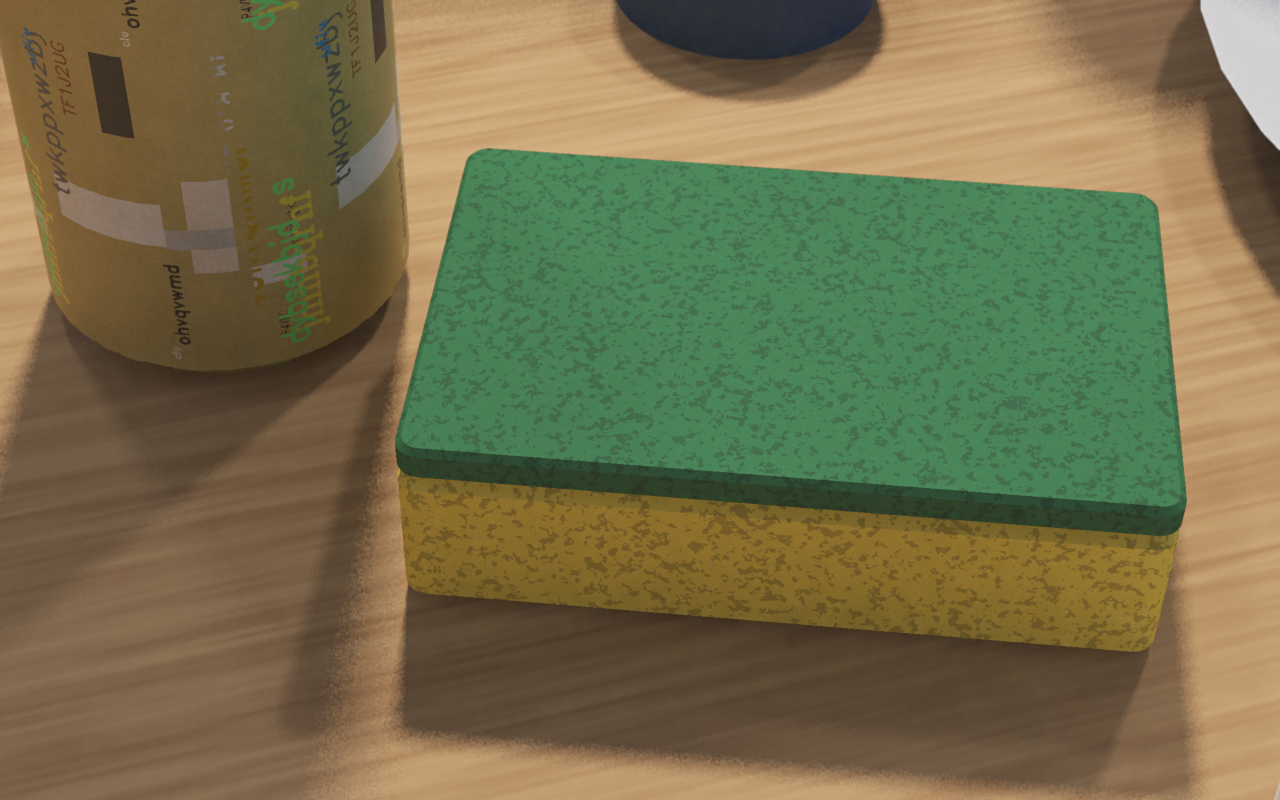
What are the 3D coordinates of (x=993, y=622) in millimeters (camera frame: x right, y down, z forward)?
(53, 33, 350)

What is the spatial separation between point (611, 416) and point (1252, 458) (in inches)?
4.44

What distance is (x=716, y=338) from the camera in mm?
357

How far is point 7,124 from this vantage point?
1.472 feet

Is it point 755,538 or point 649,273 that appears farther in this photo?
point 649,273

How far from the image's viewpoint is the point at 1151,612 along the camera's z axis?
346 millimetres

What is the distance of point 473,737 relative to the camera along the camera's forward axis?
1.119 ft

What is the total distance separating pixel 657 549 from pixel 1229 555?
0.305 feet

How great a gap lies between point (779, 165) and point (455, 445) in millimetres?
126

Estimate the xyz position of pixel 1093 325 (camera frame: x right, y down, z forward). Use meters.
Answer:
(0.070, -0.011, 0.360)

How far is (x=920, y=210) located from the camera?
0.381m

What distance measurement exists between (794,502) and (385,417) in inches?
3.32

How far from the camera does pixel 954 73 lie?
18.28 inches

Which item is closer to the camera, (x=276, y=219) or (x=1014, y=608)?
(x=1014, y=608)

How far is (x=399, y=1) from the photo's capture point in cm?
48.1

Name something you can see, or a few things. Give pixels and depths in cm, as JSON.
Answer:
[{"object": "sponge", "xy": [797, 400], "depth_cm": 34.7}]

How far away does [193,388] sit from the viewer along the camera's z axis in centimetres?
39.5
